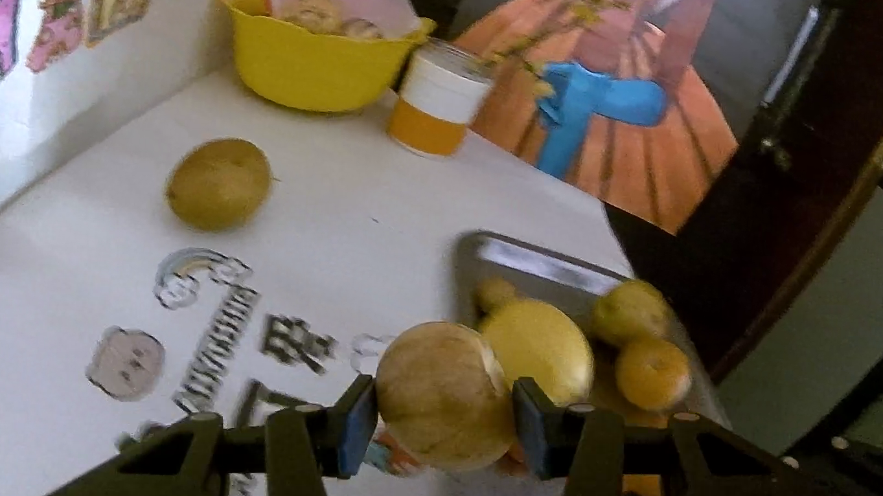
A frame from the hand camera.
<question>Which horizontal direction in the frame leads the orange-and-white cup to the yellow-green fruit located at (631, 311)?</question>
<answer>Right.</answer>
<question>With respect to the metal tray located at (543, 263), where is the tan round fruit located at (440, 395) in depth from the camera: farther or closer?</question>
<answer>Closer.</answer>
<question>Horizontal direction for moving the yellow-green fruit located at (631, 311) to the yellow bowl located at (311, 62)? (left/right)</question>
<answer>Left.</answer>
<question>Which way, left or right, should the yellow bowl located at (311, 62) be dragged across the image to reach the big yellow fruit located at (537, 350)?</question>
<answer>Right.</answer>
<question>If the big yellow fruit located at (537, 350) marks the destination, how far should the metal tray located at (543, 263) travel left/right, up/down and forward/back as the camera sees it?</question>
<answer>0.034 meters to the left / 0.046 meters down / 0.146 meters back.</answer>
<question>Measured from the camera, is the tan round fruit located at (440, 395) closer or farther than the yellow bowl located at (311, 62)?</question>
<answer>Closer.</answer>
<question>Considering only the vertical axis of the image, is the orange-and-white cup down or up from the metal tray located at (543, 263)?</question>
<answer>Up.</answer>
<question>Toward the tan round fruit located at (440, 395), does the yellow bowl located at (311, 62) need to move up or down in the image?</question>
<answer>Down.</answer>
